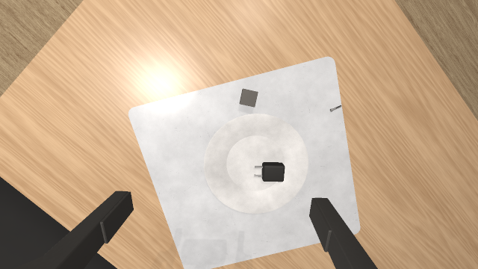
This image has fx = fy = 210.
Please find the distance between the plate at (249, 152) and the gripper's fingertips. Answer in centimeters. Just the number.
32.3
How much reach is still needed along the approach axis to get level with the charger (centimeters)? Just the number.
27.9
Shift the hand to face the cube: how much over and up or down (centimeters)?
1.9 right; 1.0 up
I need to center on the charger. Shift left or right?
right
What left-right shift would put the TCP in line with the point at (281, 143) (centimeters)?
9.0 right
Work out how much the end effector should move sideways and vertically to point at the point at (175, 216). Answer in centimeters.
13.9 left; 24.9 down
What lateral offset do the fingertips have to make up to be aligned with the point at (138, 167) (centimeters)?
20.9 left
Looking at this photo, what's the depth of the cube (centimeters)? Just the number.
38.0
